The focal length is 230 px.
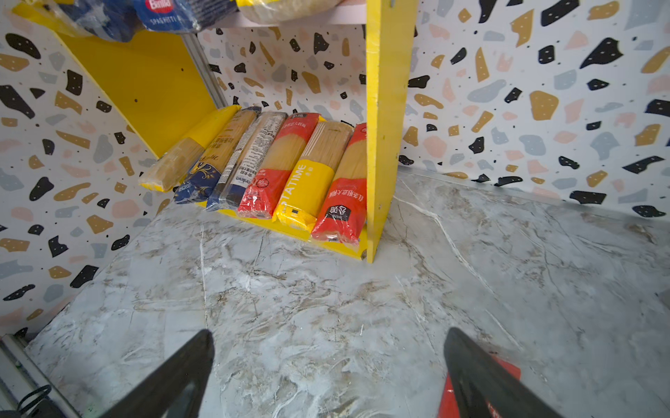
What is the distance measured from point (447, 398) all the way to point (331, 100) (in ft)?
2.064

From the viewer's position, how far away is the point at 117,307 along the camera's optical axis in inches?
19.97

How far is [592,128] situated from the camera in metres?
0.437

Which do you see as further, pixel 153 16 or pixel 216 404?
pixel 216 404

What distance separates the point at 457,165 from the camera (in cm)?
61.2

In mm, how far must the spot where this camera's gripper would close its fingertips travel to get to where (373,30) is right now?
211

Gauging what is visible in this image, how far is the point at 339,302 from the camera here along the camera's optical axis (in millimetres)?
455

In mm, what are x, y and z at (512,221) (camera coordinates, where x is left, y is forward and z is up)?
(-398, 513, -31)

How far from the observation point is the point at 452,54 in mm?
455

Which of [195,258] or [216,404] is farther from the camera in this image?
[195,258]

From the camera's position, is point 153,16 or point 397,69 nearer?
point 153,16

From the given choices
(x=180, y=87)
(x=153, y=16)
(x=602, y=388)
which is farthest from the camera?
(x=180, y=87)

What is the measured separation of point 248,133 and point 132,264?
1.362 ft

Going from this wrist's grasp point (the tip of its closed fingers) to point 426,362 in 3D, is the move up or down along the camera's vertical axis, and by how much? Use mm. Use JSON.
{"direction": "down", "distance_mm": 188}

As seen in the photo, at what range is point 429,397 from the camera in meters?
0.354

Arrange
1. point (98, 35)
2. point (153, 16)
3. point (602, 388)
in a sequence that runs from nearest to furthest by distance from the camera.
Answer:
point (153, 16), point (98, 35), point (602, 388)

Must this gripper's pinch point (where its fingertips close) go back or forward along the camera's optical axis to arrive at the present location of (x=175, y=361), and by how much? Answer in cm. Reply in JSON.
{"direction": "back", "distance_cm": 2.0}

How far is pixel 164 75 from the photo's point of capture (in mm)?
508

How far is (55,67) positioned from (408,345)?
33.65 inches

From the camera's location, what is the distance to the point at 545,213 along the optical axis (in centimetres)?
51.5

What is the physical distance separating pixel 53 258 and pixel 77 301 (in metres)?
0.114

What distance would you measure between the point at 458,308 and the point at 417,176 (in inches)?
12.56

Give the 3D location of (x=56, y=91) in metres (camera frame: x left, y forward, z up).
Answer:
(0.572, 0.491, 0.225)

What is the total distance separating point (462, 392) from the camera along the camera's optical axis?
83 mm

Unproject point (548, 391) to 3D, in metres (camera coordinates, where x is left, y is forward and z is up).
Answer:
(-0.318, 0.343, -0.253)

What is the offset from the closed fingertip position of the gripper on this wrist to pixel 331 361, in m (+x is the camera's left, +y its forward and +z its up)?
(-0.004, 0.303, -0.195)

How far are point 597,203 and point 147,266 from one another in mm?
1039
